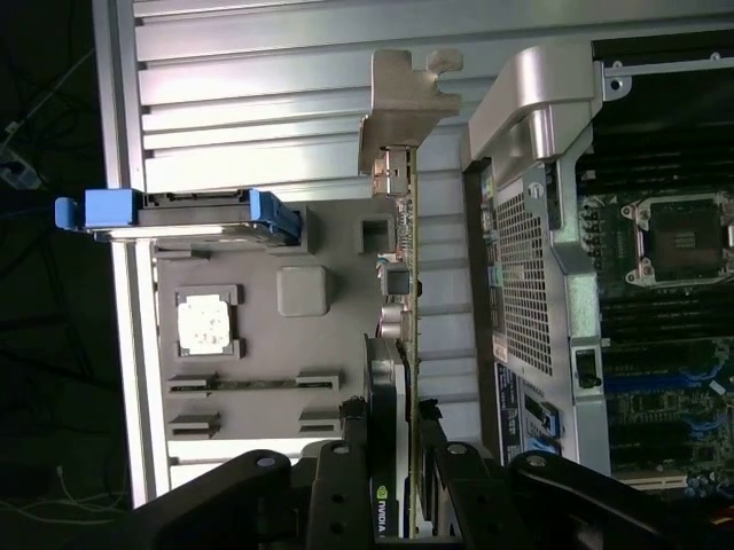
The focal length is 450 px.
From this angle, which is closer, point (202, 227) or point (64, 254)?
point (202, 227)

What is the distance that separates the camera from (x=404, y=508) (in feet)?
0.448

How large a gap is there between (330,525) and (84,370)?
1416 mm

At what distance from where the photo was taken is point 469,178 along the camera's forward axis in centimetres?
38.1

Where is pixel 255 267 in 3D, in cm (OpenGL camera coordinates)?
(-9.7, 1.2, -39.6)

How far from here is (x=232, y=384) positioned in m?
0.386

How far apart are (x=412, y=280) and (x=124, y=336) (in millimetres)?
350

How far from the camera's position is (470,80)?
0.395 meters

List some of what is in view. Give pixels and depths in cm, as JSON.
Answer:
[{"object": "gpu", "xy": [404, 287], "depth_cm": 15.2}]

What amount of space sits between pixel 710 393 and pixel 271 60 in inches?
18.76

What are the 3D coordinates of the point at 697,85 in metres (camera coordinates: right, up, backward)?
(0.190, 0.112, -0.255)

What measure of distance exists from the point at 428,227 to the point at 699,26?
0.956 ft

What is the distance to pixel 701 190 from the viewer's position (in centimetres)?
37.3

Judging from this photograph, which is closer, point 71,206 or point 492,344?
point 71,206

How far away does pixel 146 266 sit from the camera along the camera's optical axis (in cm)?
40.5

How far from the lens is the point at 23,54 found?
1.261 m

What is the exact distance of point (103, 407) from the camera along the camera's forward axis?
124.4 centimetres

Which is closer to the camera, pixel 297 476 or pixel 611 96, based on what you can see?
pixel 297 476
